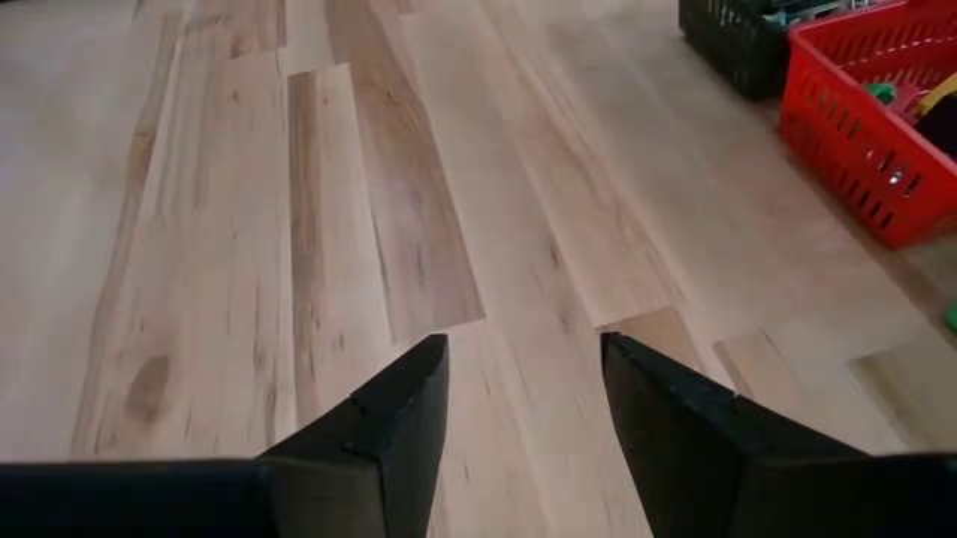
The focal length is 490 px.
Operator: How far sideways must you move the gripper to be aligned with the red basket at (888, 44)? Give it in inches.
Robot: 7.6 inches right, approximately.
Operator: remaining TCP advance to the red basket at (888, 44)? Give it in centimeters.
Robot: About 17.5 centimeters along the axis.
